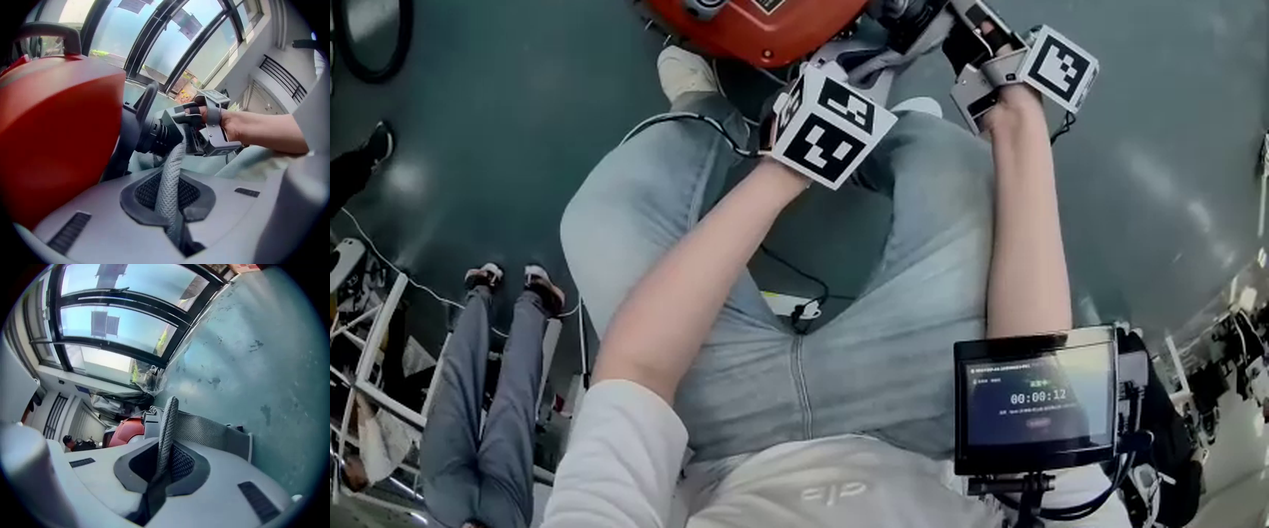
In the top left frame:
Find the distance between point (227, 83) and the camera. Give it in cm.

approx. 160 cm

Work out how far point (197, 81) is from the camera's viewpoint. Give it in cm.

approx. 167 cm

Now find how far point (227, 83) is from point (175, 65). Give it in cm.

approx. 157 cm

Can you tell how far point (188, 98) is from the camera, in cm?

approx. 144 cm

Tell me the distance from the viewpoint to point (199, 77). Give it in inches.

approx. 63 in

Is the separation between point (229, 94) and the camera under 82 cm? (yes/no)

no

